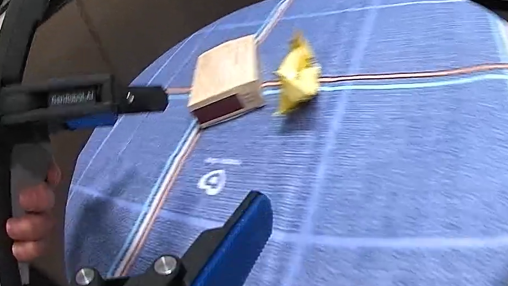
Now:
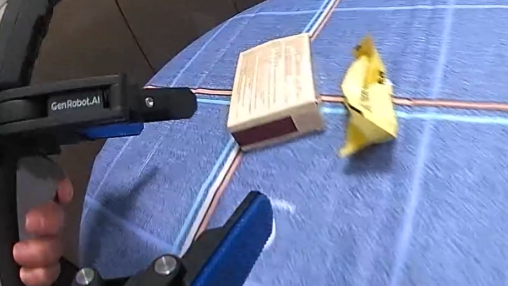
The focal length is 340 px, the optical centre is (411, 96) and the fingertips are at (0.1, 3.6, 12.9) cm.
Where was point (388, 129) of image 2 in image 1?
[312, 95]
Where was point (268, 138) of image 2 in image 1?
[221, 116]
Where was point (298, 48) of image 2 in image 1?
[246, 45]
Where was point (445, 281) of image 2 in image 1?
[352, 201]
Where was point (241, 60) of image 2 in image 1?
[199, 60]
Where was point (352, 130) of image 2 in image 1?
[284, 101]
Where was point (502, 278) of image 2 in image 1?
[397, 197]
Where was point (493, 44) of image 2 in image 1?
[407, 32]
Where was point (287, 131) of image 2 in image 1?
[235, 108]
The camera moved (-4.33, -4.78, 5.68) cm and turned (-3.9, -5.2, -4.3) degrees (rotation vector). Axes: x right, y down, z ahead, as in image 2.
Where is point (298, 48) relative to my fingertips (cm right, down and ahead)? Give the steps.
Match in image 1: (246, 45)
Lens distortion: too large to triangulate
Depth ≈ 29.3 cm
Right of the camera ≈ -10.2 cm
Down from the camera ≈ -4.3 cm
From the fingertips = (right, down, depth) − fingertips = (-10.2, -4.3, 29.3) − (0.1, 3.6, 12.9) = (-10.3, -7.9, 16.4) cm
If I closed now, would that point be between the fingertips? no
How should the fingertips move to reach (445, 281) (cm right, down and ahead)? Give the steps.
Match in image 1: (352, 201)
Lens distortion: too large to triangulate
Depth ≈ 16.5 cm
Right of the camera ≈ 1.9 cm
Down from the camera ≈ 10.1 cm
From the fingertips = (right, down, depth) − fingertips = (1.9, 10.1, 16.5) − (0.1, 3.6, 12.9) = (1.8, 6.5, 3.6) cm
If I closed now, would that point be between the fingertips? no
